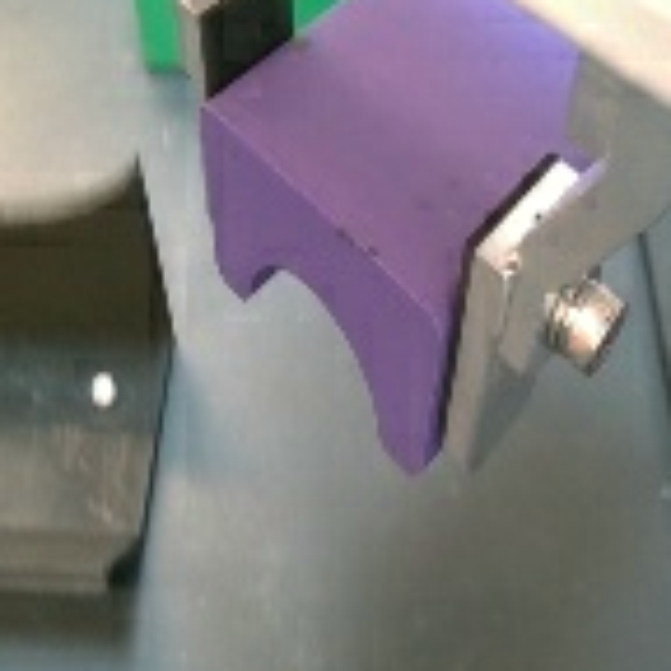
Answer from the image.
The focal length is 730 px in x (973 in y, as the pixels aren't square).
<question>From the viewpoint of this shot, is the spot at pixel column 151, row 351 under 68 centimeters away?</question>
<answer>Yep</answer>
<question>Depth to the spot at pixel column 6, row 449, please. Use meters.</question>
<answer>Approx. 0.279 meters</answer>
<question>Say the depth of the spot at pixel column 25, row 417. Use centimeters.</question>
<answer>Approx. 28.6 centimeters</answer>
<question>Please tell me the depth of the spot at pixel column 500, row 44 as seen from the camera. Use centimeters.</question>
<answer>Approx. 14.5 centimeters</answer>
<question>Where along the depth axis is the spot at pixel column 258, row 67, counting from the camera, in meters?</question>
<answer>Approx. 0.147 meters</answer>
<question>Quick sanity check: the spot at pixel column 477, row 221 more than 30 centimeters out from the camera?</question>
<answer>Nope</answer>
